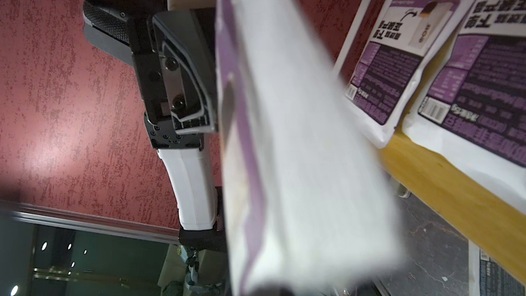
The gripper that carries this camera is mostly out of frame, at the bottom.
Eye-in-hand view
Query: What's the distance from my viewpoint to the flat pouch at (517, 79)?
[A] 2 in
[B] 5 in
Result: B
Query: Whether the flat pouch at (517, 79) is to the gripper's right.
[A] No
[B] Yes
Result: B
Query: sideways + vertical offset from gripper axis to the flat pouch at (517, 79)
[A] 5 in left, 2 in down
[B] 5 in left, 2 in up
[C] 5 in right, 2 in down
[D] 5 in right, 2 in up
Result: D
